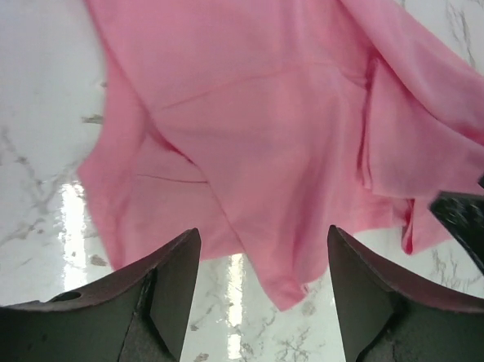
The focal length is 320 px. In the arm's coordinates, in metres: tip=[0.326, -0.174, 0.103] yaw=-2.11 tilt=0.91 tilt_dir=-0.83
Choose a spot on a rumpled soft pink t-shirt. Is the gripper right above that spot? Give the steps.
Rumpled soft pink t-shirt: at (269, 147)
Where the gripper would land: (219, 219)
Gap right in the image ≈ 0.038 m
Gap up in the image ≈ 0.054 m
Image right, in the arm's axes = (cos(yaw), sin(yaw)) = (cos(-2.11), sin(-2.11)) = (-0.513, -0.858)
Image up, in the arm's axes = (-sin(yaw), cos(yaw)) = (0.858, -0.513)
Move = gap right × image right + gap up × image up = 0.038 × (-0.513, -0.858) + 0.054 × (0.858, -0.513) = (0.027, -0.060) m
New position = tip + move = (0.326, -0.174) + (0.027, -0.060) = (0.353, -0.234) m
Length of the move = √(0.027² + (-0.060)²) = 0.066 m
Lined up (within 0.02 m)? 0.066 ≥ 0.02, so no
